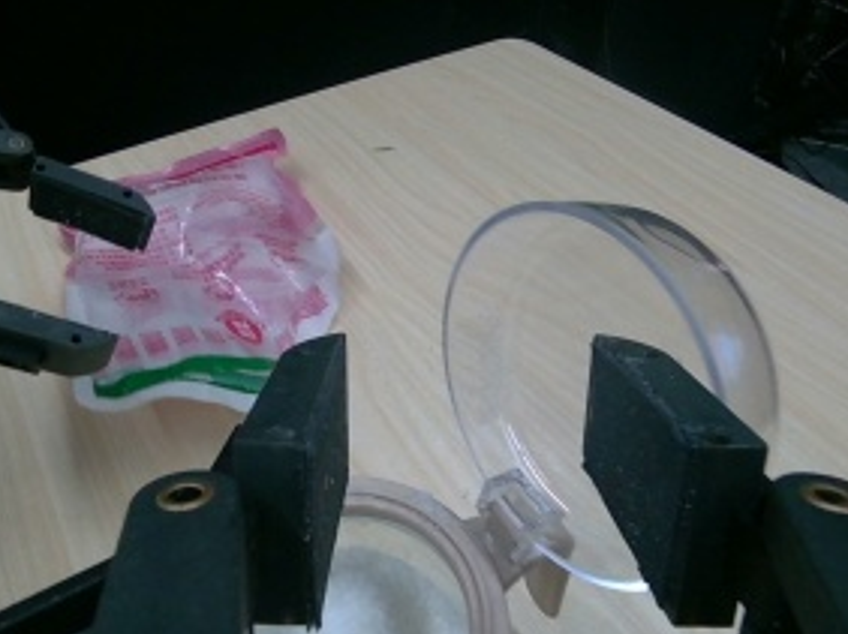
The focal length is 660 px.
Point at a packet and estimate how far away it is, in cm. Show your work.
Location: (208, 301)
Endpoints: (69, 278), (339, 266)
Size in pixels = √((339 − 69)² + (278 − 266)²) = 270 px
True size ≈ 13.9 cm
Depth = focal length × true size ÷ size in pixels = 660 × 13.9 ÷ 270 = 34.0 cm
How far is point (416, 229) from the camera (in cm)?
41.3
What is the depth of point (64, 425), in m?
0.309
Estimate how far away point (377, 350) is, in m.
0.341
